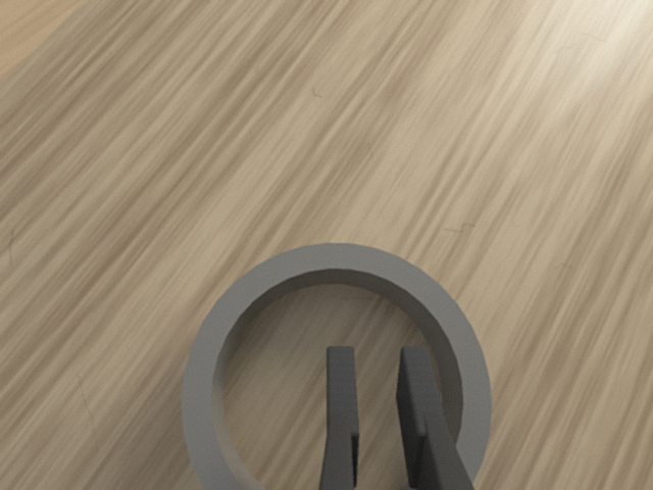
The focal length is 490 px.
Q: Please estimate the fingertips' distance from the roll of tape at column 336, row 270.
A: 3.8 centimetres
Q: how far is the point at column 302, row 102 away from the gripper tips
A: 11.8 centimetres
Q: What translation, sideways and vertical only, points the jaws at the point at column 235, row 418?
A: 4.4 centimetres to the left; 3.7 centimetres down
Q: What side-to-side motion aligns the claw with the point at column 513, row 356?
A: 5.4 centimetres to the right
